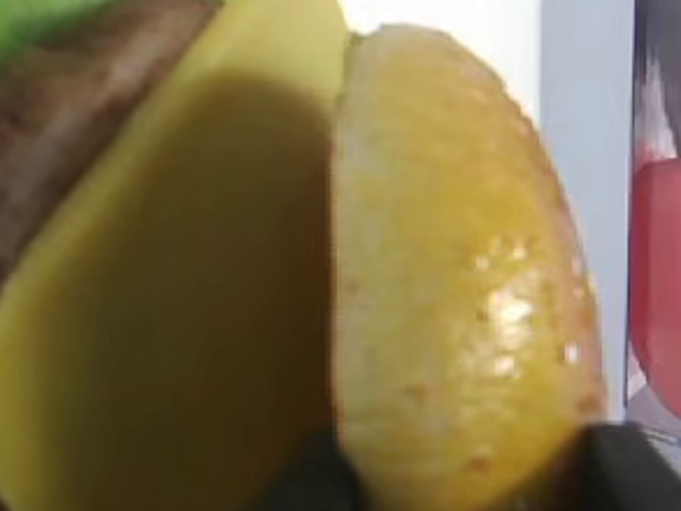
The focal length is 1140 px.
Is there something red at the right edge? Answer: Yes, a red object is partly visible there.
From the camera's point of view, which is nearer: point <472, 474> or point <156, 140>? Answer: point <472, 474>
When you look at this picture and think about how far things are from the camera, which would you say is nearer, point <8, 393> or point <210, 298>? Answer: point <8, 393>
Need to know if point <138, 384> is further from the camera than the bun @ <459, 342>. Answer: yes
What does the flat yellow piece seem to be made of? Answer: Possibly plastic or foam
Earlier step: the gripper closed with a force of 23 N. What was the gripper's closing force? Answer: The gripper closed with a force of 23 N.
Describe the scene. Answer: A close-up shows a shiny, rounded yellow-tan object beside a flat yellow piece that is partly in shadow. Something brown and something green are at the upper left, and a red object is at the right edge. Dark, blurry shapes that look like gripper fingers are at the bottom.
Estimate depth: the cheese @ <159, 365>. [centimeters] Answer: 14.1 cm
